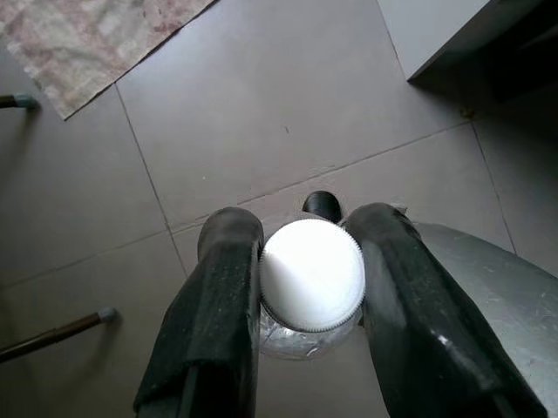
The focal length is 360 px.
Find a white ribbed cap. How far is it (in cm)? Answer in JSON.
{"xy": [310, 263], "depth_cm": 8.5}
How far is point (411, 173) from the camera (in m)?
0.631
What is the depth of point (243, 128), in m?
0.646
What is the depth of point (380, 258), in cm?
7.5
